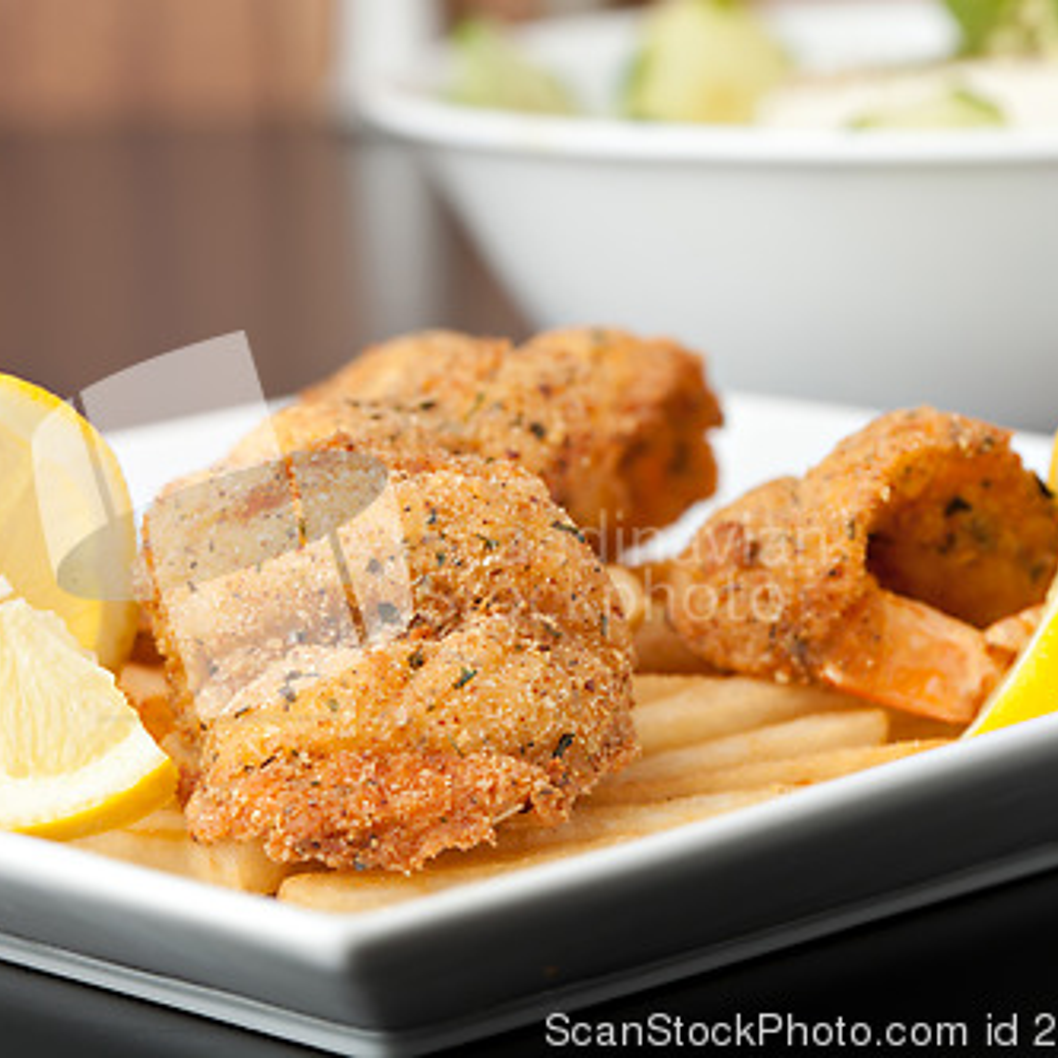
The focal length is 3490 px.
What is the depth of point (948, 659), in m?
0.451
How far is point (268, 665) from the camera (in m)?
0.416
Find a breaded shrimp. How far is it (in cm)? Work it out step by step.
Position in the image: (382, 656)
Endpoints: (147, 605), (630, 700)
Size in pixels = √((630 - 147)² + (700 - 605)²) = 492 px
Actual size ≈ 5.9 cm
Distance from the camera = focal length × actual size / size in pixels = 3490 × 5.9 / 492 = 41.9 cm
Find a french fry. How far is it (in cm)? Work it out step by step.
Position in the image: (506, 853)
Endpoints: (284, 897), (779, 789)
Size in pixels = √((779 - 284)² + (897 - 789)²) = 507 px
Actual size ≈ 5.8 cm
Distance from the camera = focal length × actual size / size in pixels = 3490 × 5.8 / 507 = 39.9 cm
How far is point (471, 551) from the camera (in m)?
0.420
